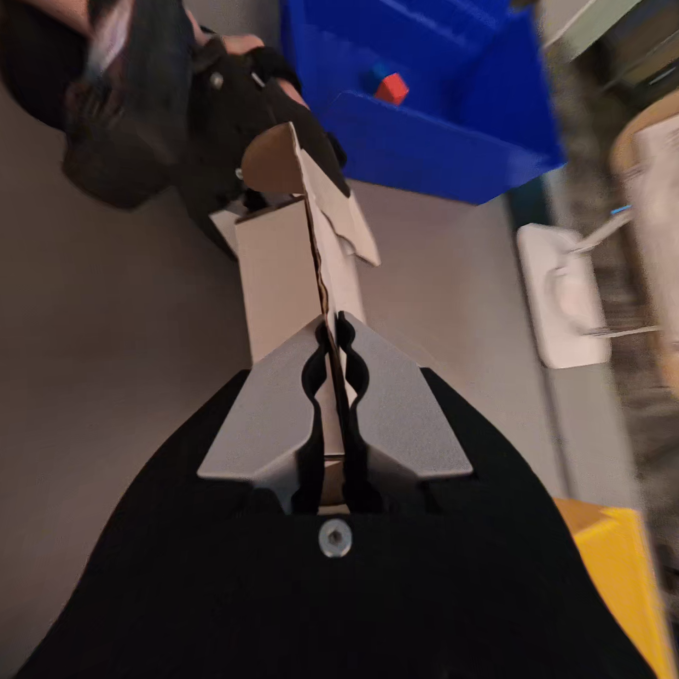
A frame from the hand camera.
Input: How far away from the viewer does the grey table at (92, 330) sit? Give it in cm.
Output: around 20.6cm
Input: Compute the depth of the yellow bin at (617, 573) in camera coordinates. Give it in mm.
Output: around 271mm
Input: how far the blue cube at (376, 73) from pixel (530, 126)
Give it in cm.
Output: around 19.7cm
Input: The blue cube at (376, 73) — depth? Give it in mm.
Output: around 332mm
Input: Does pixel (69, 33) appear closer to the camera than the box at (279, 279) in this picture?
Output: no
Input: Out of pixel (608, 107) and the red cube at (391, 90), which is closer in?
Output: the red cube at (391, 90)
